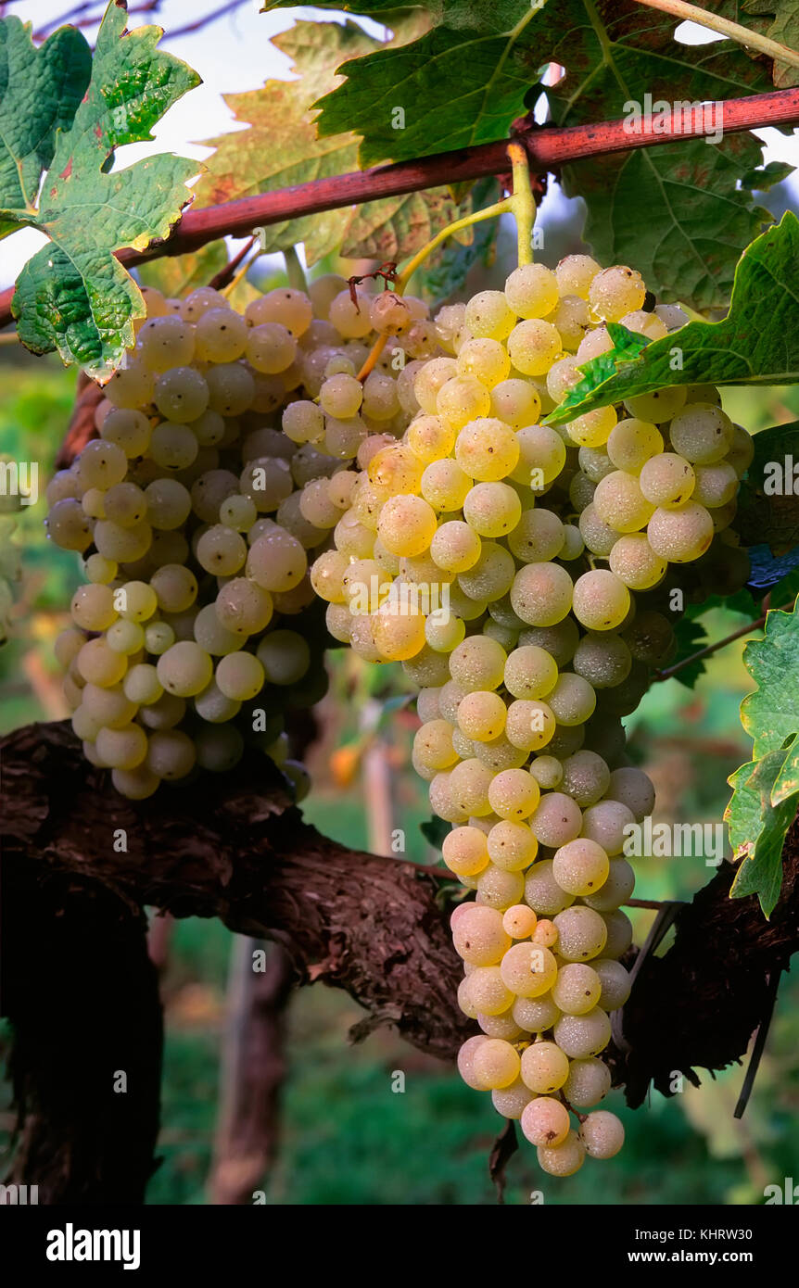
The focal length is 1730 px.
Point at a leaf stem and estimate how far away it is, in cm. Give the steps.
Position in the image: (420, 260)
Edge pixels: (357, 377), (531, 194)
Span in the image = sqrt((531 - 357)^2 + (377 - 194)^2) = 253 px
True span ≈ 6.3 cm
Depth = focal length * true span / span in the image = 1730 * 6.3 / 253 = 43.1 cm
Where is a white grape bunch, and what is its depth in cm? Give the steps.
Position in the image: (537, 654)
Edge pixels: (537, 268), (543, 1163)
Span in the image = sqrt((543 - 537)^2 + (1163 - 268)^2) = 895 px
True span ≈ 20.6 cm
Depth = focal length * true span / span in the image = 1730 * 20.6 / 895 = 39.8 cm
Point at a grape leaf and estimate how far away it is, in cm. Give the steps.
Position in the image: (314, 156)
Edge pixels: (273, 38), (379, 259)
Span in the image = sqrt((379 - 273)^2 + (259 - 38)^2) = 245 px
True span ≈ 7.4 cm
Depth = focal length * true span / span in the image = 1730 * 7.4 / 245 = 52.3 cm
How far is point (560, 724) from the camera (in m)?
0.40
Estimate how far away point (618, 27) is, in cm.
44.5
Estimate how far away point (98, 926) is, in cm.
56.7
